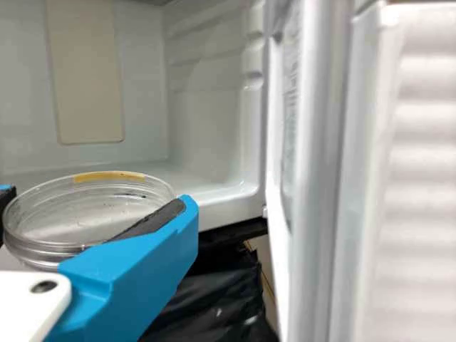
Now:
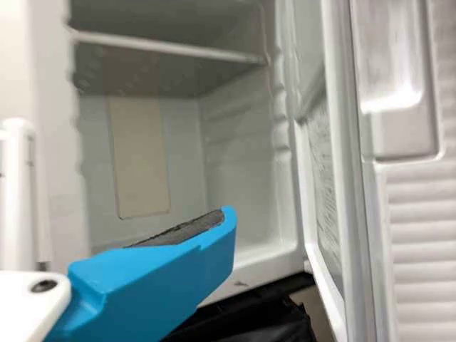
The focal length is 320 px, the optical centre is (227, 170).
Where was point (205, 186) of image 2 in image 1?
[167, 115]
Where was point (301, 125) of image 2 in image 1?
[278, 42]
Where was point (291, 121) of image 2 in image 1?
[267, 37]
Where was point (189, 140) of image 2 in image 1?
[150, 59]
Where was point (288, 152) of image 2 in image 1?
[260, 79]
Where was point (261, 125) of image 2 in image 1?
[233, 43]
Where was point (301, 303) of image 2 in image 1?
[254, 250]
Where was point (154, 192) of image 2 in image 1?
[105, 117]
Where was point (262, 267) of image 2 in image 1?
[216, 210]
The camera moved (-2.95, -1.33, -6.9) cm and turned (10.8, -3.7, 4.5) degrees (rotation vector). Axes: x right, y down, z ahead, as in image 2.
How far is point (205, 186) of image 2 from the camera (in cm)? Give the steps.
Same point in image 1: (167, 115)
Lens distortion: small
Corrected for the turn = (167, 115) rotated by (-10.8, 3.7, -4.5) degrees = (187, 180)
Disparity in x = 187 - 205 = -18 px
Pixels from centre = 187 - 227 = -40 px
Depth = (focal length * move right - pixels from centre * move ahead) / disparity = (320 * (-2.95) - (-40) * (-6.9)) / (-18) = (-944 - 276) / (-18) = -1220 / (-18) = 67.8 cm
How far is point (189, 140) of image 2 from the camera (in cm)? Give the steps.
Same point in image 1: (150, 59)
Lens distortion: small
Corrected for the turn = (150, 59) rotated by (-10.8, 3.7, -4.5) degrees = (169, 129)
Disparity in x = 169 - 189 = -20 px
Pixels from centre = 169 - 227 = -58 px
Depth = (focal length * move right - pixels from centre * move ahead) / disparity = (320 * (-2.95) - (-58) * (-6.9)) / (-20) = (-944 - 400.2) / (-20) = -1344.2 / (-20) = 67.2 cm
